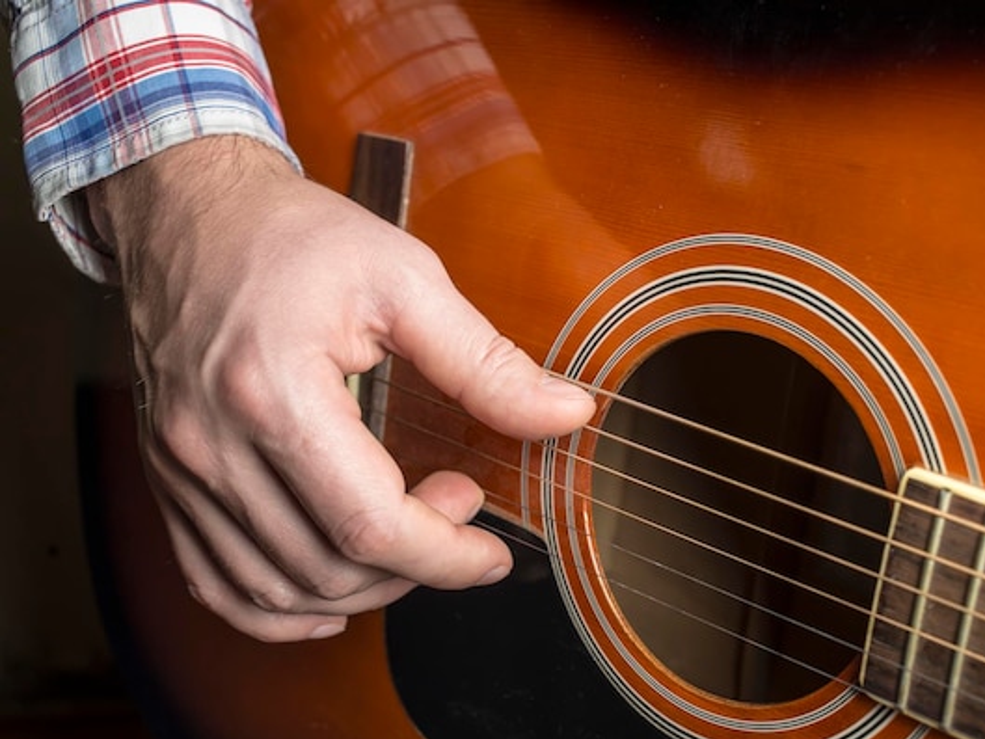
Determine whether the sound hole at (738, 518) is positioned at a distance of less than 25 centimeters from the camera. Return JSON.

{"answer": false}

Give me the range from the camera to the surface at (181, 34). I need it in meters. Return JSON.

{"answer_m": 0.400}

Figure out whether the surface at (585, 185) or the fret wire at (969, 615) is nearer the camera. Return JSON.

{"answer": "fret wire at (969, 615)"}

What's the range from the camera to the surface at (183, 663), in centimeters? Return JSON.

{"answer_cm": 50.5}

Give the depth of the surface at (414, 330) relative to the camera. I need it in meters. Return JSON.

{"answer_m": 0.363}

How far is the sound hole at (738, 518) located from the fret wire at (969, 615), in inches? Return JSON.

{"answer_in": 4.9}

